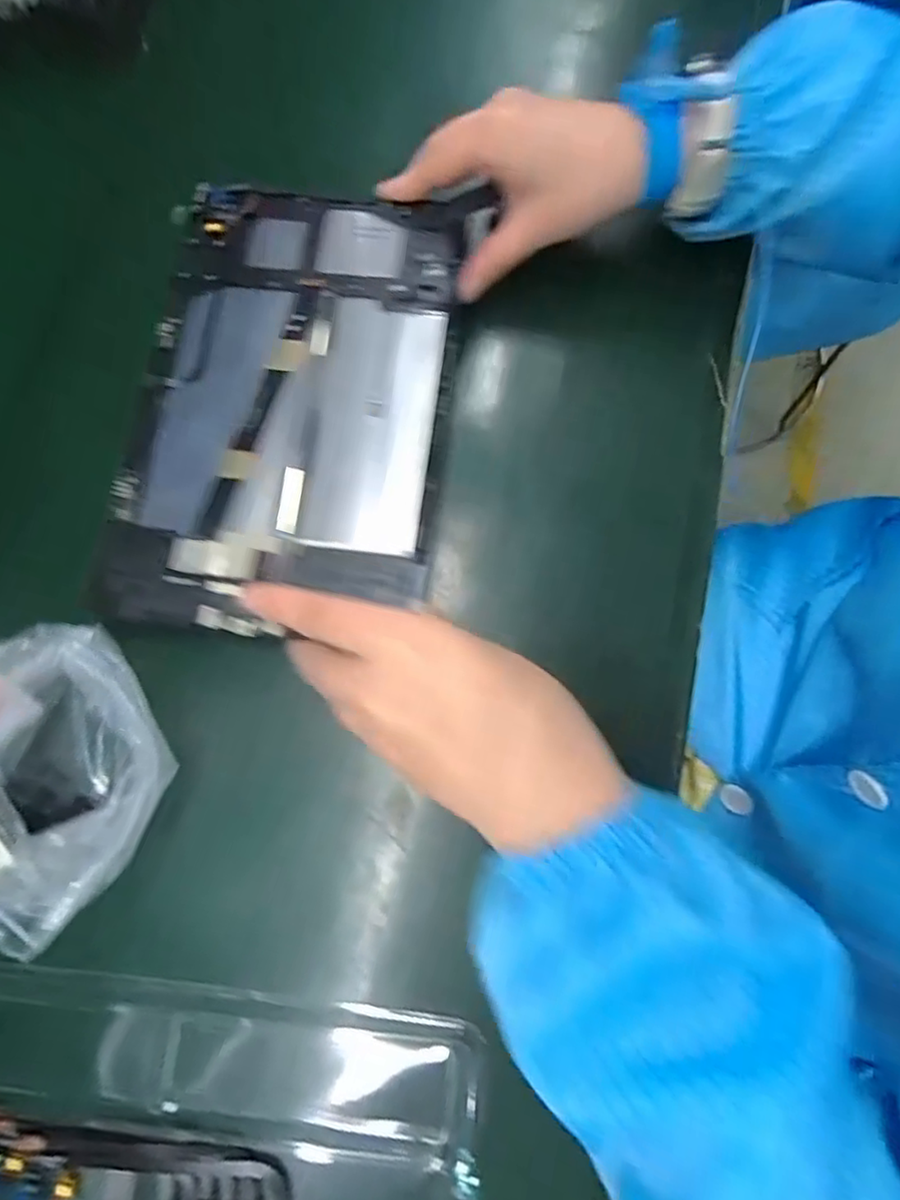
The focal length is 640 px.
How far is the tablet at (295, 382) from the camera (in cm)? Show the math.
Endpoints: (327, 197), (243, 636)
True size ≈ 22.2 cm
Size in the image = sqrt((327 - 243)^2 + (636 - 197)^2) = 447 px
Distance from the camera = focal length * true size / size in the image = 640 * 22.2 / 447 = 31.8 cm
